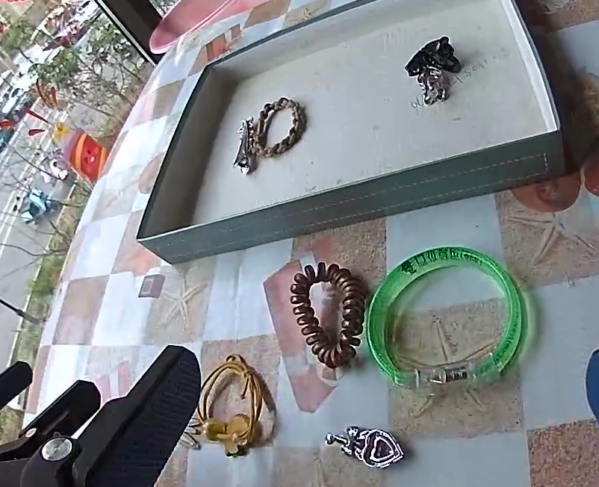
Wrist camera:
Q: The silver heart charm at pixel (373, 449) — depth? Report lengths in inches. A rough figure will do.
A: 8
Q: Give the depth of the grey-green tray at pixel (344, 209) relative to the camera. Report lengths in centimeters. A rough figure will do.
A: 26
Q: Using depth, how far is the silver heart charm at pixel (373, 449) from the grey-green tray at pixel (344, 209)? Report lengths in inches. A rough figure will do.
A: 5
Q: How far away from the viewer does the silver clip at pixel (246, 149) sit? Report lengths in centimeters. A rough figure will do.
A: 36
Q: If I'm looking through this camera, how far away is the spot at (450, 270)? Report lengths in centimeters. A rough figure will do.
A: 22
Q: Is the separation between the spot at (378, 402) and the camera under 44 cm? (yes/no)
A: yes
